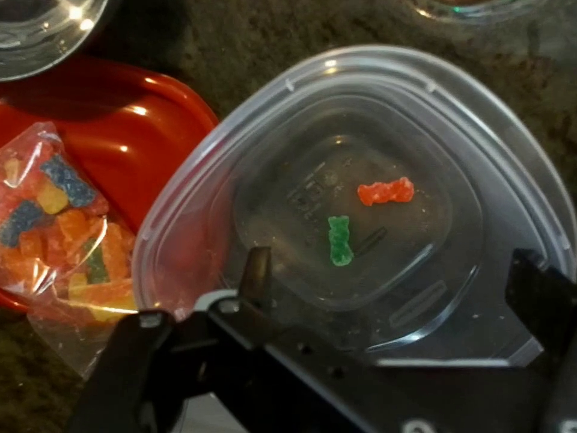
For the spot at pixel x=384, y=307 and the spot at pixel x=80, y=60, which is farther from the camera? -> Probably the spot at pixel x=384, y=307.
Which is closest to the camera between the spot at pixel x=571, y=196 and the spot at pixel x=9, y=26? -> The spot at pixel x=9, y=26, I think.
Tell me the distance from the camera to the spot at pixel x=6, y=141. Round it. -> 0.24 meters, roughly.
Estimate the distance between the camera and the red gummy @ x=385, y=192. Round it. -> It's roughly 0.24 meters from the lens.
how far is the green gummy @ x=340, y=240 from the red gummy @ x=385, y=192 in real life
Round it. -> Somewhere around 0.04 meters.
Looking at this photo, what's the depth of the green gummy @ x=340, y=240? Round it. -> I'd say 0.25 meters.
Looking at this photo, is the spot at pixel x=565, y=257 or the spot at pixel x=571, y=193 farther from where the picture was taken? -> My answer is the spot at pixel x=571, y=193.
